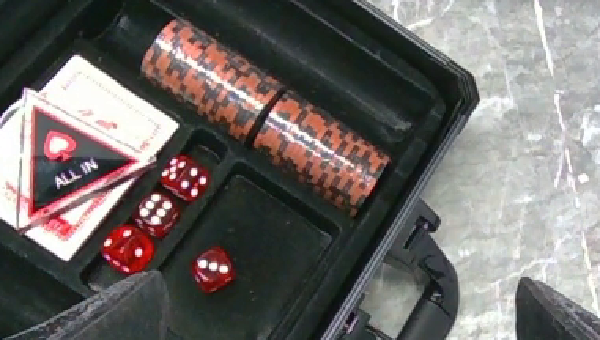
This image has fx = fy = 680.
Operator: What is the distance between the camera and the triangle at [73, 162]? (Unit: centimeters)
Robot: Maybe 33.6 centimeters.
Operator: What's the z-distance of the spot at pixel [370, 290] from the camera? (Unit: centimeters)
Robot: I'd estimate 37.9 centimeters.
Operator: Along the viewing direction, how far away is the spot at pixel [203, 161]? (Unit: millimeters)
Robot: 382 millimeters, roughly.
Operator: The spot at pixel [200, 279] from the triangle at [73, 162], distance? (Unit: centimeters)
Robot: The distance is about 8.3 centimeters.
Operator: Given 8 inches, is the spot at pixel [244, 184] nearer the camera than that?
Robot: no
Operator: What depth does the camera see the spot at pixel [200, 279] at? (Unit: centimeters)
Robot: Depth: 34.8 centimeters.
